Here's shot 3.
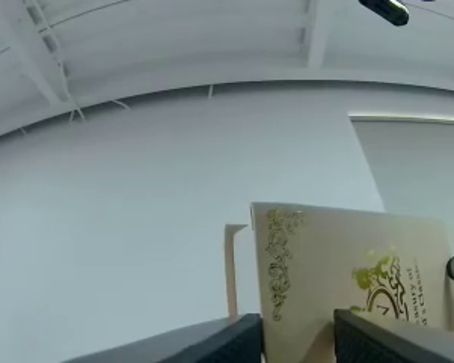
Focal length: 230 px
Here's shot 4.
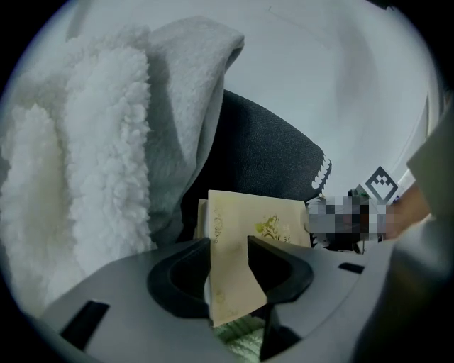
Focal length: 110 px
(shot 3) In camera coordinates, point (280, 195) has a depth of 1.20 m.
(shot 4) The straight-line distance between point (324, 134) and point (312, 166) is 0.15 m.
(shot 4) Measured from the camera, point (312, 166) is 0.26 m away.
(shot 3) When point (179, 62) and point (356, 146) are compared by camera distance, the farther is point (179, 62).
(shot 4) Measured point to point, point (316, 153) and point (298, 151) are 0.07 m apart.
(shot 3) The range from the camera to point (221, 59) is 1.57 m.
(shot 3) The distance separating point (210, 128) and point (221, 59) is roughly 0.53 m.
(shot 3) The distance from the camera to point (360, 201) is 1.10 m.
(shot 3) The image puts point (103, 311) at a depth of 1.06 m.
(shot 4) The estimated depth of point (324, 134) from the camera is 0.27 m.
